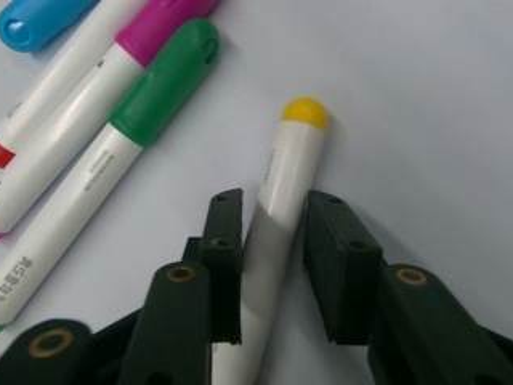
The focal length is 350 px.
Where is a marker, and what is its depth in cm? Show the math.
Pixel: (79, 117)
Edge pixels: (68, 98), (100, 127)
Size in pixels = sqrt((100 - 68)^2 + (127 - 98)^2) = 43 px
Real size ≈ 1.5 cm
Depth = focal length * real size / size in pixels = 350 * 1.5 / 43 = 12.2 cm
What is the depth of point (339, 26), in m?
0.118
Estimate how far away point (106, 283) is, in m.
0.124
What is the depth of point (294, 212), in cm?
10.6
